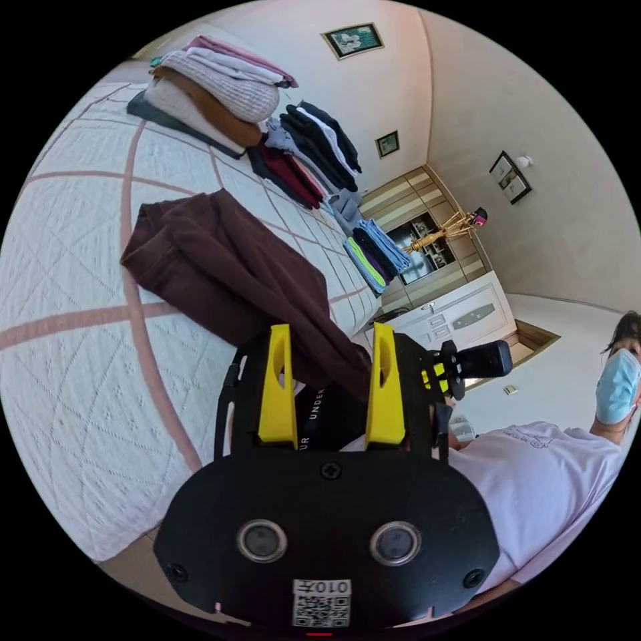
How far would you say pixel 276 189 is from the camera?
564mm

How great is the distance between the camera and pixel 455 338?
2.292 meters

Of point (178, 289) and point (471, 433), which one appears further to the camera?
point (471, 433)

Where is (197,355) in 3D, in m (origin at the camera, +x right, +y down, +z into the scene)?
(-0.117, 0.027, 0.152)

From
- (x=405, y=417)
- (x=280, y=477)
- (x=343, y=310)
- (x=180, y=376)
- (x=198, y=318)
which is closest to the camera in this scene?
(x=280, y=477)

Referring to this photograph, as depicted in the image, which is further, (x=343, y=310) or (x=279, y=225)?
(x=343, y=310)

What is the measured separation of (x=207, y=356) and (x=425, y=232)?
460.2 centimetres

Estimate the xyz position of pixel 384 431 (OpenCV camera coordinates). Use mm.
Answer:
(23, 39, 62)

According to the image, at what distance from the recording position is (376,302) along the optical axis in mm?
1184

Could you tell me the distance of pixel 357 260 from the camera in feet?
3.676

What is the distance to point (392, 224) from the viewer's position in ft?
12.036

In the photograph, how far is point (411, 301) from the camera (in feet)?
12.642

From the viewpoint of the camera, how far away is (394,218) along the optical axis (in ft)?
11.886

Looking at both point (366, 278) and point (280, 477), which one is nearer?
point (280, 477)

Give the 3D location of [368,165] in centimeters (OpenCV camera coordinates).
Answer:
(86.0, -304.1, 271.0)

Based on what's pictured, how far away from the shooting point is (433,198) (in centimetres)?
317.5

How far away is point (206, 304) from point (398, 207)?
183.74 inches

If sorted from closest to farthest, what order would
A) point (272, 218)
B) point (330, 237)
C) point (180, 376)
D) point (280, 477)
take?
point (280, 477)
point (180, 376)
point (272, 218)
point (330, 237)

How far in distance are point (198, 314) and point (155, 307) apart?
0.043 m

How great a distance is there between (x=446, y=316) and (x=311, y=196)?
2.490 metres

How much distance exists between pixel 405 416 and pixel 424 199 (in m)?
4.849

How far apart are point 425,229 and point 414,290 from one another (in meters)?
1.418

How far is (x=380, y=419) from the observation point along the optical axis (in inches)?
2.60
